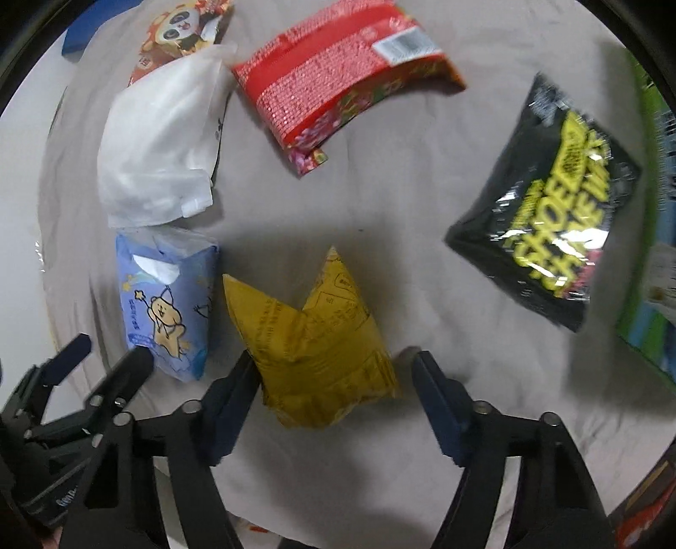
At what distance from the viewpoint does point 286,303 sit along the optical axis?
0.171 metres

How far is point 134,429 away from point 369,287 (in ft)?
0.457

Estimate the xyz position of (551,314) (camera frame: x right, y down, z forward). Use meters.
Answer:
(0.131, 0.017, 0.118)

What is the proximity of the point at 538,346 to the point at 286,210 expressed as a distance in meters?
0.188

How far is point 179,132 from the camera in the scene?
5.10 inches

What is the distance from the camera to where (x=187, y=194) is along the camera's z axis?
0.148m

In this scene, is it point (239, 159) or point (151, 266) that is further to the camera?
point (239, 159)

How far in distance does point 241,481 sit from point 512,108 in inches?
17.34

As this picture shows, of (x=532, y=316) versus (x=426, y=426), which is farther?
(x=426, y=426)

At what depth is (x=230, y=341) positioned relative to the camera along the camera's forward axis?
190mm

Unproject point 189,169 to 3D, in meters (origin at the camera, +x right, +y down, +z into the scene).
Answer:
(-0.100, -0.080, 0.146)

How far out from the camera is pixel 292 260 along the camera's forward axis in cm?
16.3

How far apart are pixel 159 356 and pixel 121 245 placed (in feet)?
0.276

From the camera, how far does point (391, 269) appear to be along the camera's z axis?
0.486ft

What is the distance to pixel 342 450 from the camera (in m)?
0.187

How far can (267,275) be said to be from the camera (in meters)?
0.170
